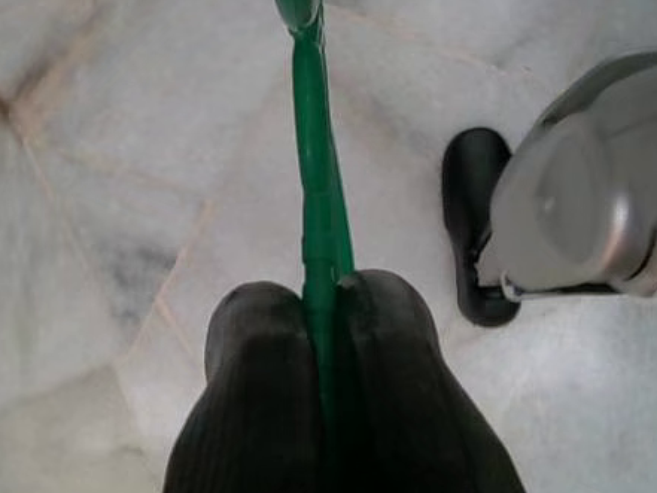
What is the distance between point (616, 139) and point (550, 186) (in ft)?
0.185

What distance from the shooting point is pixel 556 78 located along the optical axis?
24.06 inches

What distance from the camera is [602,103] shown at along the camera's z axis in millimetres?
261

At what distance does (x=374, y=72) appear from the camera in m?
0.623

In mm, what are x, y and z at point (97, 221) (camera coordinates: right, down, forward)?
(-255, -28, 649)

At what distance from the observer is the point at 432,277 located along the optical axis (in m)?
0.638

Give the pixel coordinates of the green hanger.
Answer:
[309, 134]

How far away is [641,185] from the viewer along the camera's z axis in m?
0.233

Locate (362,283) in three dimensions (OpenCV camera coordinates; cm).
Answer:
(0.5, 0.5, 8.5)

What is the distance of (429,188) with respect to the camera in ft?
2.072

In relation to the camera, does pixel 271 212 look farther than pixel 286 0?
Yes

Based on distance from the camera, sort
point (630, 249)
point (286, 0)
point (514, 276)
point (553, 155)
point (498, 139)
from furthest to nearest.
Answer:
point (498, 139), point (514, 276), point (553, 155), point (630, 249), point (286, 0)

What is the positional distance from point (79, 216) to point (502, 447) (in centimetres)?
65.7

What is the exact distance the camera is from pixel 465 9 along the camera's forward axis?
1.997 feet

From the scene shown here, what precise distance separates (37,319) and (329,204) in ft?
2.149

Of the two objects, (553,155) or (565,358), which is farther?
(565,358)

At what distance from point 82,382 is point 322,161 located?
645 millimetres

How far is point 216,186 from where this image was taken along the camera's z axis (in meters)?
0.641
